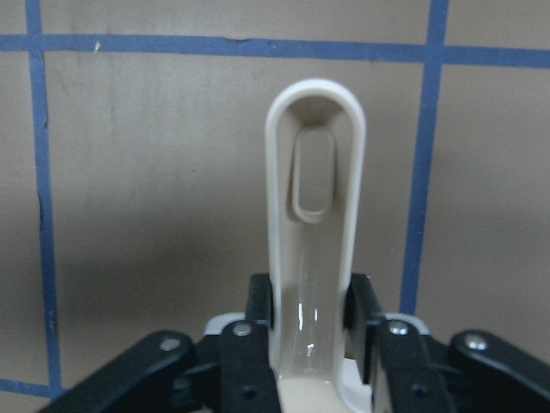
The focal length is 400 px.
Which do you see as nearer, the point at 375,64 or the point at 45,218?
the point at 375,64

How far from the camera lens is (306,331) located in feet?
0.522

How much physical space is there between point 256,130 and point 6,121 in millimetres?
162

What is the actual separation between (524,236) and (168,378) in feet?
0.691

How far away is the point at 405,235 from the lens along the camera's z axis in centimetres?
23.2

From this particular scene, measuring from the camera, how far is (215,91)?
233 mm

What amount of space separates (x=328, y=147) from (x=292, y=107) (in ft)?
0.333

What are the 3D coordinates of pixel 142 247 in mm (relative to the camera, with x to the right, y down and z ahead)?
(-87, 27, 254)

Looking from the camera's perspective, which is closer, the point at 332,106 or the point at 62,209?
the point at 332,106

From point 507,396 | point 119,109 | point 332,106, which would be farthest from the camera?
point 119,109

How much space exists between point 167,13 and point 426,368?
0.226 m

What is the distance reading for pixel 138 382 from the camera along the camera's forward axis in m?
0.086

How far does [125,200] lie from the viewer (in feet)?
0.821

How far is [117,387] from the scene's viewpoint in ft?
0.275

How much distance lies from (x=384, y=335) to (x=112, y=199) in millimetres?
203

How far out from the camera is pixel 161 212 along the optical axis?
0.248m

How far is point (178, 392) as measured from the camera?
0.098 meters

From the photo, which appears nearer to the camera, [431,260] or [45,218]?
[431,260]

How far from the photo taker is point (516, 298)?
0.228 m

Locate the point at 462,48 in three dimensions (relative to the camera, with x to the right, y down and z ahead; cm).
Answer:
(9.9, -8.4, 21.3)

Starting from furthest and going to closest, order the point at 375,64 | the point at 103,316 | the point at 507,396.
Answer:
the point at 103,316, the point at 375,64, the point at 507,396

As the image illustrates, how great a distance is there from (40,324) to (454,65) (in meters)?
0.307

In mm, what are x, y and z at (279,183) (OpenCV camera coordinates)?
(0, -7, 136)
